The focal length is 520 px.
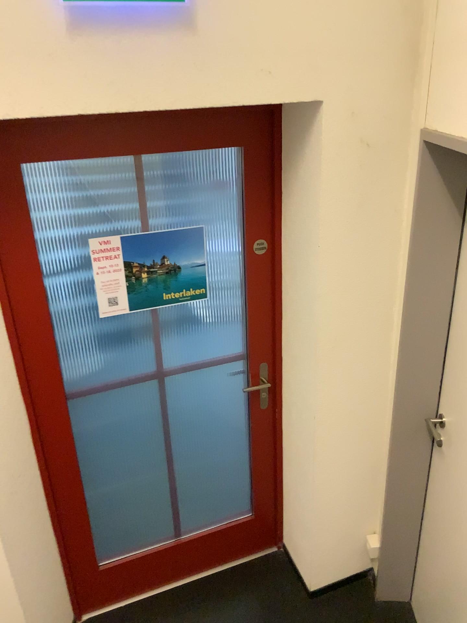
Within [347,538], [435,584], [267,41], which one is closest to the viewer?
[267,41]

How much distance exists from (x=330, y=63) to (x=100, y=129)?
74 centimetres

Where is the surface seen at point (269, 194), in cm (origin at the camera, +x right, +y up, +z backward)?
(14, 41, -195)

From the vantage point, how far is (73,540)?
85.6 inches

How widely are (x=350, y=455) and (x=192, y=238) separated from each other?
43.4 inches

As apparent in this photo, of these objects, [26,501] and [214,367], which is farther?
[214,367]

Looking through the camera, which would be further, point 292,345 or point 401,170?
point 292,345

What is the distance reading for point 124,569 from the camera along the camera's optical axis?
2.34m

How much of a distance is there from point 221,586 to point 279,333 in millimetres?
1275

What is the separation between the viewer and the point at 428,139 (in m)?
1.50

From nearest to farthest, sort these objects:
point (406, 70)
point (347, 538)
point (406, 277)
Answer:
point (406, 70) → point (406, 277) → point (347, 538)

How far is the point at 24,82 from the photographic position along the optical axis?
1.25m

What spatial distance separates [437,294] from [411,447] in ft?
2.19

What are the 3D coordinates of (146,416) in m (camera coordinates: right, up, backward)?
(-0.36, -0.47, -2.17)

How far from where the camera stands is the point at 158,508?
2.39 m

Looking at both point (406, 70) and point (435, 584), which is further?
point (435, 584)

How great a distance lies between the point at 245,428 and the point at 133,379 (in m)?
0.60

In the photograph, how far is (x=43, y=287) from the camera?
177cm

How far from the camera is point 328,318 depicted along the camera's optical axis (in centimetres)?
187

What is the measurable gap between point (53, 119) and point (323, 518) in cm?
187

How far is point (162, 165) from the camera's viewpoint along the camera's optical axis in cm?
177

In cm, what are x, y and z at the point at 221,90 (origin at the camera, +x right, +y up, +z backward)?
(-3, 60, -143)

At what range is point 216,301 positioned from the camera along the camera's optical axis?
6.80 feet
